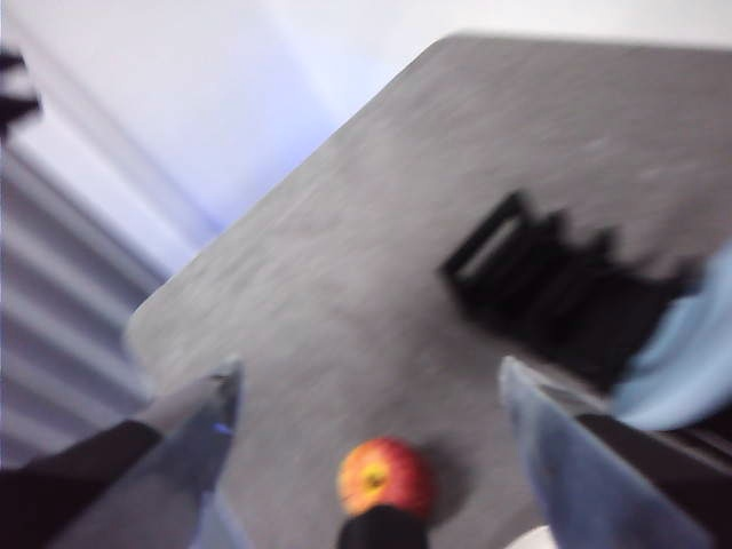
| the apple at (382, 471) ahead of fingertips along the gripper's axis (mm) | 199 |
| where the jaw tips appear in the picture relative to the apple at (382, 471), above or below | above |
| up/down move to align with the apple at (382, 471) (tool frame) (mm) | down by 213 |
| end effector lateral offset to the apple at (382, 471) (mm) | right by 6 |
